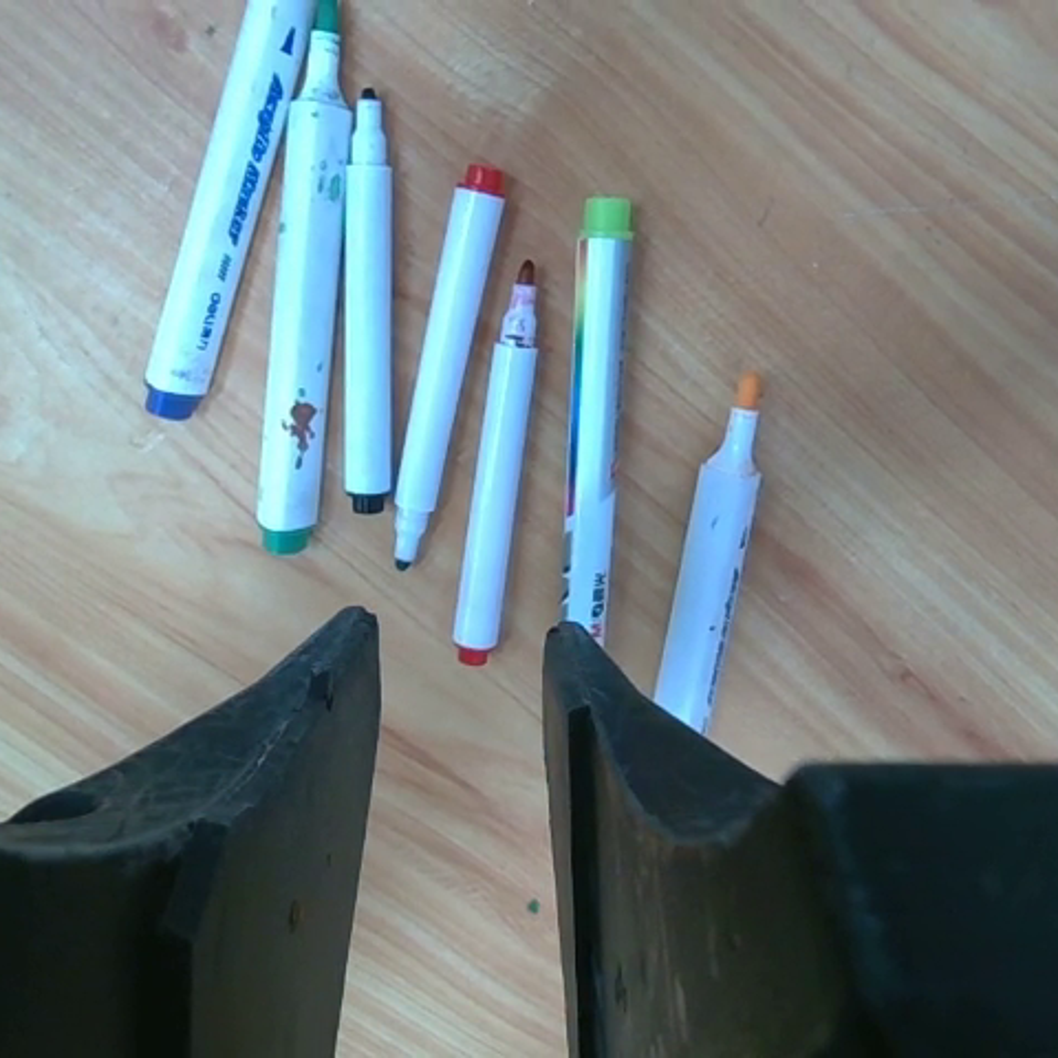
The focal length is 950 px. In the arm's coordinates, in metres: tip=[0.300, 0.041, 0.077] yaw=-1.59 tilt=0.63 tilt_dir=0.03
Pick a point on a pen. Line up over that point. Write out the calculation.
Pen: at (514, 353)
Spot straight below the gripper: (481, 542)
Gap right in the image ≈ 0.007 m
Gap up in the image ≈ 0.040 m
Image right, in the arm's axes = (cos(yaw), sin(yaw)) = (cos(-1.59), sin(-1.59)) = (-0.019, -1.000)
Image up, in the arm's axes = (-sin(yaw), cos(yaw)) = (1.000, -0.019)
Move = gap right · image right + gap up · image up = 0.007 · (-0.019, -1.000) + 0.040 · (1.000, -0.019) = (0.040, -0.008) m
Target = tip + move = (0.300, 0.041) + (0.040, -0.008) = (0.340, 0.033) m
Length of the move = √(0.040² + (-0.008)²) = 0.041 m
Already lined up (within 0.02 m)? 0.041 ≥ 0.02, so no
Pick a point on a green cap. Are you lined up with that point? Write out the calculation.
Green cap: at (605, 210)
Spot straight below the gripper: (481, 542)
Gap right in the image ≈ 0.026 m
Gap up in the image ≈ 0.068 m
Image right, in the arm's axes = (cos(yaw), sin(yaw)) = (cos(-1.59), sin(-1.59)) = (-0.019, -1.000)
Image up, in the arm's axes = (-sin(yaw), cos(yaw)) = (1.000, -0.019)
Move = gap right · image right + gap up · image up = 0.026 · (-0.019, -1.000) + 0.068 · (1.000, -0.019) = (0.068, -0.027) m
Target = tip + move = (0.300, 0.041) + (0.068, -0.027) = (0.368, 0.014) m
Length of the move = √(0.068² + (-0.027)²) = 0.073 m
Lined up (within 0.02 m)? 0.073 ≥ 0.02, so no
